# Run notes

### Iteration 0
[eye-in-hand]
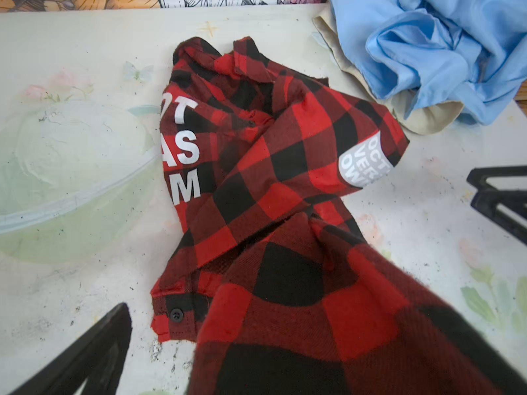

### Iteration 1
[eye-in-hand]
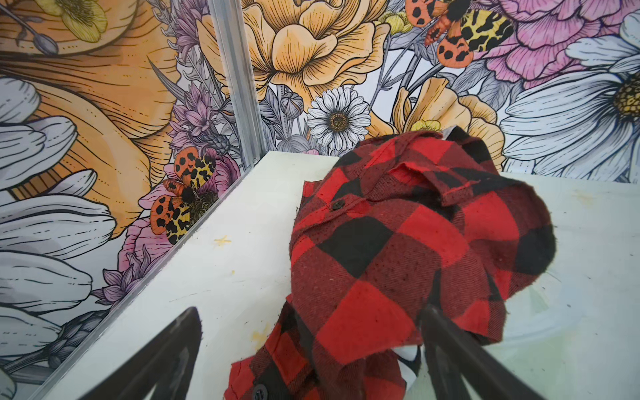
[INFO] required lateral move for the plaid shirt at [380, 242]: right
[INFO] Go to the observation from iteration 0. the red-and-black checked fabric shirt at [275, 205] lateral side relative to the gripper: right
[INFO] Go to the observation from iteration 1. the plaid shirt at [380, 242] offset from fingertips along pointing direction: 5.5 centimeters
